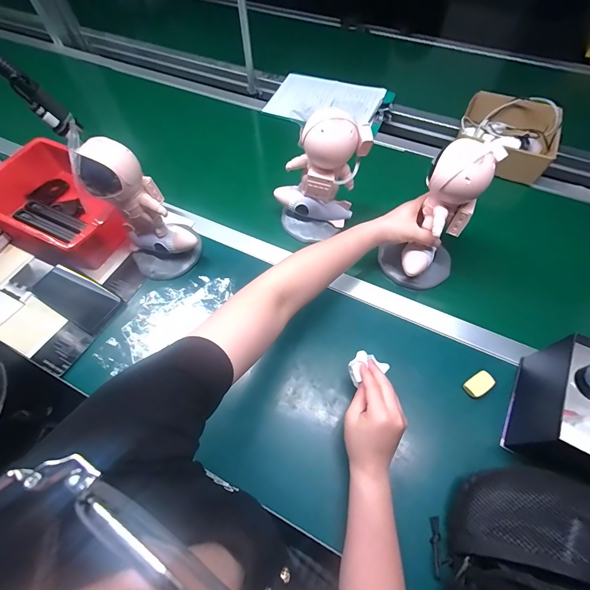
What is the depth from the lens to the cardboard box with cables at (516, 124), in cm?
70.9
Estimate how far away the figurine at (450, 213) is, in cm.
49.6
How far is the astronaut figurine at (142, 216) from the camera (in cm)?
52.2
